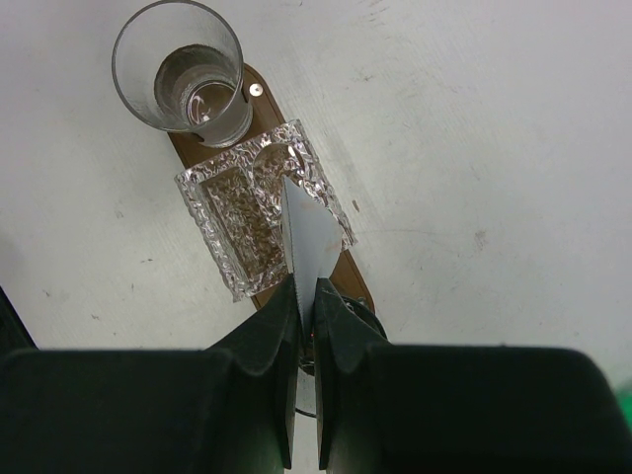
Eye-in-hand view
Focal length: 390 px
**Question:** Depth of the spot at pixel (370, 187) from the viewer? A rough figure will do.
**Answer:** Roughly 383 mm.

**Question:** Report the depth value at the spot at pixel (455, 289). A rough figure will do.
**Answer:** About 390 mm.

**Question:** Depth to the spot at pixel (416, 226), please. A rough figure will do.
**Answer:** Approximately 386 mm.

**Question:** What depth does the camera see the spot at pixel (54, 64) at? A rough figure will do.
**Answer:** I'd say 372 mm.

